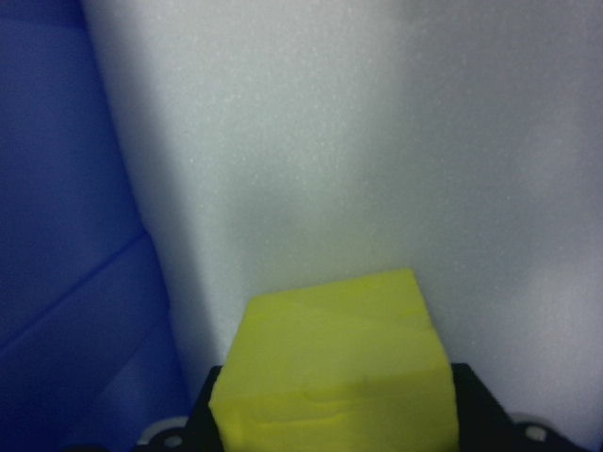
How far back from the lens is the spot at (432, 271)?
Approximately 16.2 cm.
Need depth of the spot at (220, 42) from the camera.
Approximately 14.5 cm.
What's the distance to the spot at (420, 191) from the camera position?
Approximately 15.4 cm.
